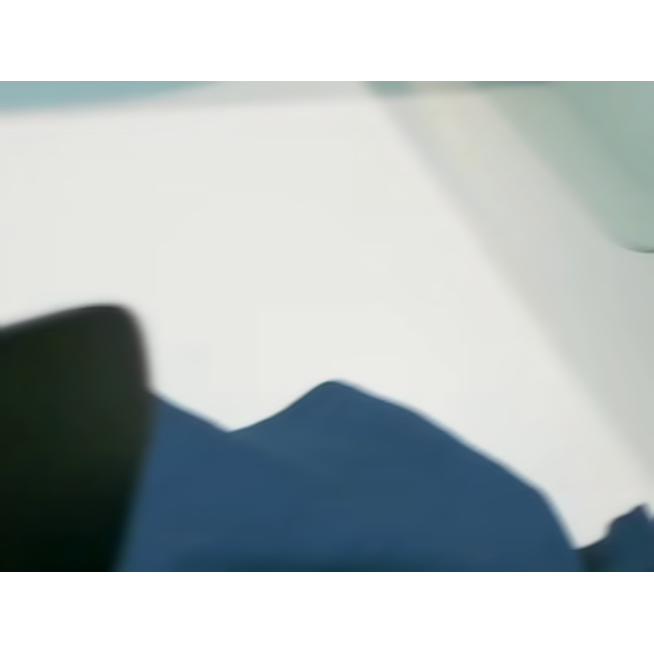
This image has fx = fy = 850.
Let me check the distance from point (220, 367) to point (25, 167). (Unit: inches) 6.5 in
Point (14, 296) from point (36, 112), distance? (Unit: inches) 5.7 in
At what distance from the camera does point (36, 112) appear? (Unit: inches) 19.8 in
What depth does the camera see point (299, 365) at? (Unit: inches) 15.2 in
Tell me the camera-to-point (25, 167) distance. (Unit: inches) 18.4 in
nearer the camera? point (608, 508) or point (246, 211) Point (608, 508)
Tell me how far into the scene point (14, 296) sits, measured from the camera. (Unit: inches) 15.8 in
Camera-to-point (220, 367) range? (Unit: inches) 15.1 in
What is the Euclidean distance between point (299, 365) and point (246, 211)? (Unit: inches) 4.4 in
